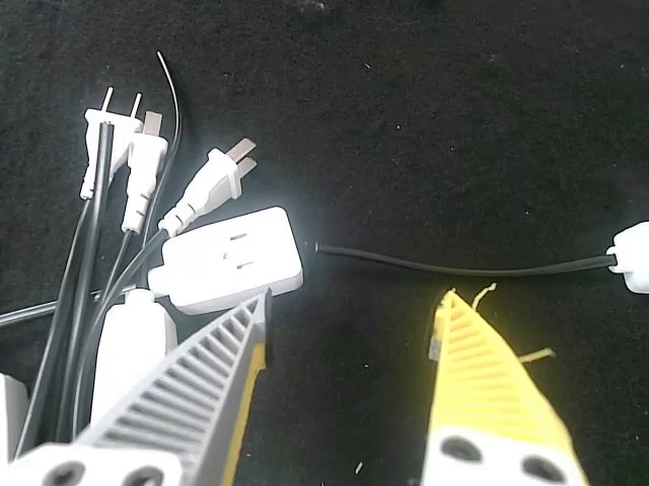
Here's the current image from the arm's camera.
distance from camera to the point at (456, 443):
76 mm.
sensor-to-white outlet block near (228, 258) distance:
173 mm.
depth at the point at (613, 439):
177 mm.
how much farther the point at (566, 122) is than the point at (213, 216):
43 mm.
